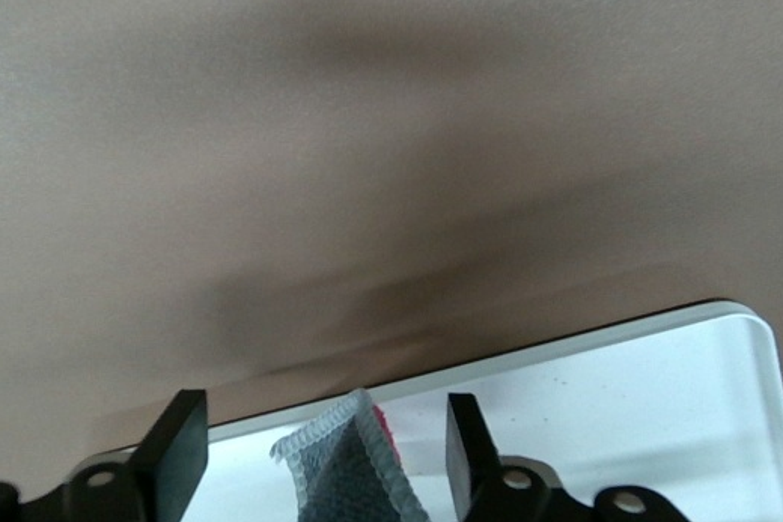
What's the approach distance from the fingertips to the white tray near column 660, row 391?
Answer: 1.2 centimetres.
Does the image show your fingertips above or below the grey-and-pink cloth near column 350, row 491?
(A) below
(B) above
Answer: (B)
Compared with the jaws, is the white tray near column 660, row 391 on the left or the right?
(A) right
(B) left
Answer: (A)
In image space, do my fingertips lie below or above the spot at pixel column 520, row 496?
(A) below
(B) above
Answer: (B)
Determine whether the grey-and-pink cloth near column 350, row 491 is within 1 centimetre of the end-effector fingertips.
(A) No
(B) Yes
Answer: (A)
